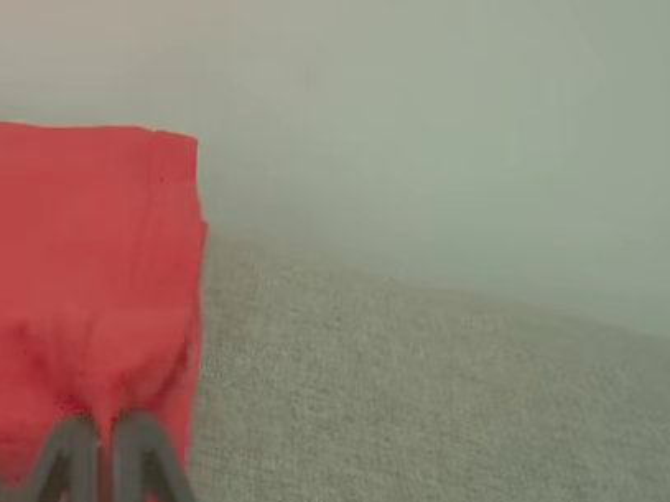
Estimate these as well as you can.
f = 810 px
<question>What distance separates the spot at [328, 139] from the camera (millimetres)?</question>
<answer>About 398 millimetres</answer>
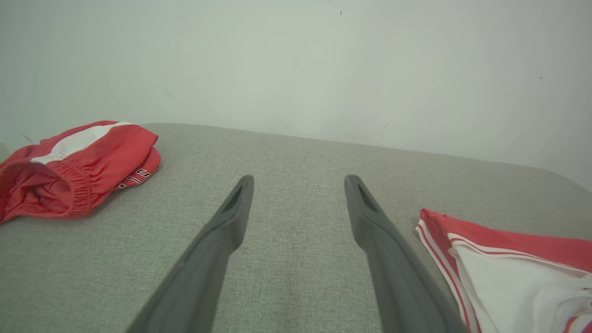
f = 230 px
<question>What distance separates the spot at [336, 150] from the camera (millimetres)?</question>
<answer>About 425 millimetres</answer>
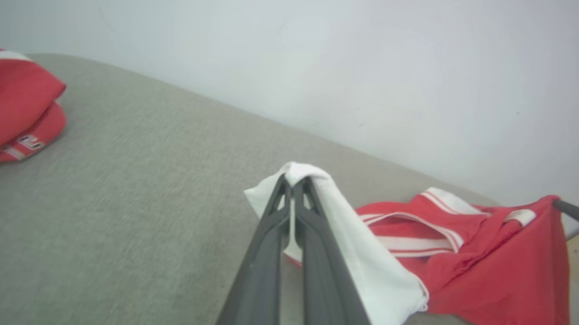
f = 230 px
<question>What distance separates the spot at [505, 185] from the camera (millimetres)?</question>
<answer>About 754 millimetres</answer>
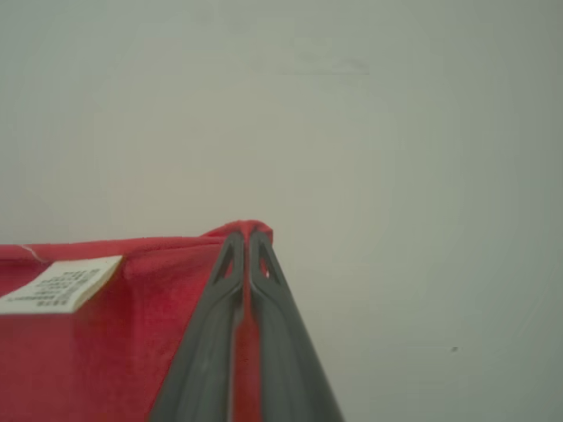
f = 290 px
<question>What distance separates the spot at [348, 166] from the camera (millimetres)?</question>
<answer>About 215 millimetres</answer>
